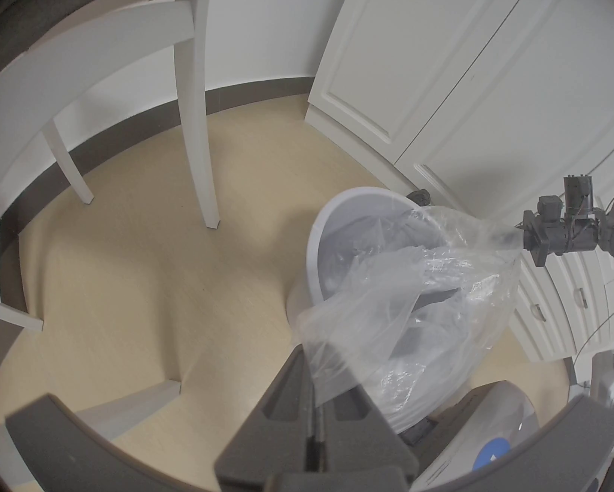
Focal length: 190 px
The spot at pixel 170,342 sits 28.8 cm from the camera.
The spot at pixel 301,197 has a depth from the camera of 52.1 cm.
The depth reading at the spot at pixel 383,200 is 24.4 cm.
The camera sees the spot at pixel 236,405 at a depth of 27.3 cm.
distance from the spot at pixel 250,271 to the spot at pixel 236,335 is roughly 12.9 cm
